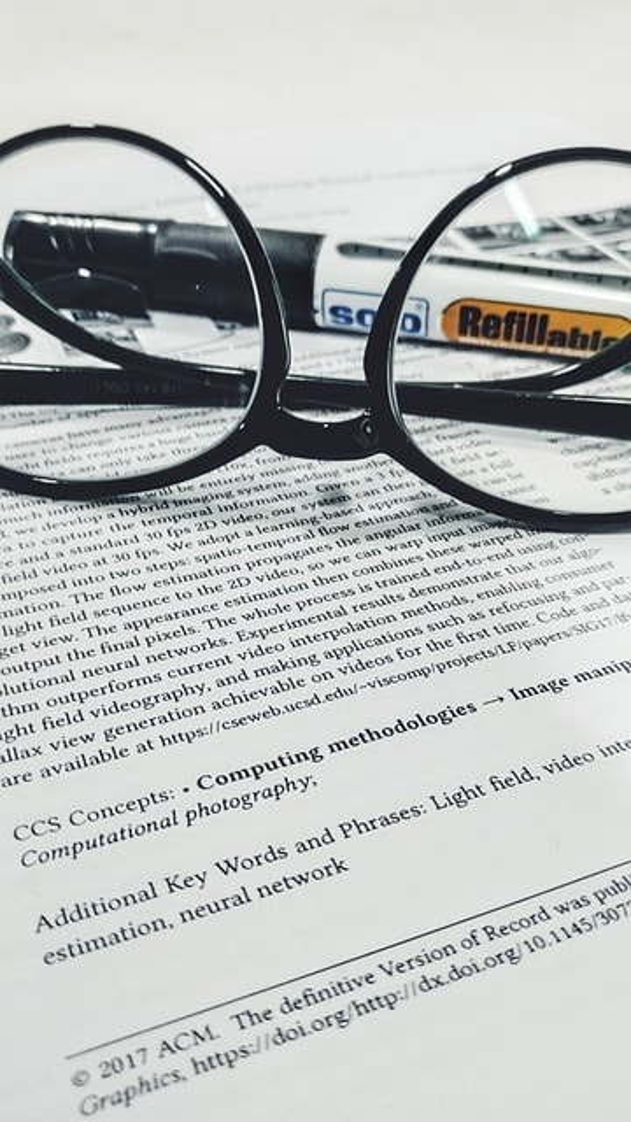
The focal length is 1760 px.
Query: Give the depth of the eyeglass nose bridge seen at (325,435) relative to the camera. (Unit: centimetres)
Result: 30.0 cm.
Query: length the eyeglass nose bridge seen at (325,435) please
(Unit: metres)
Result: 0.018 m.
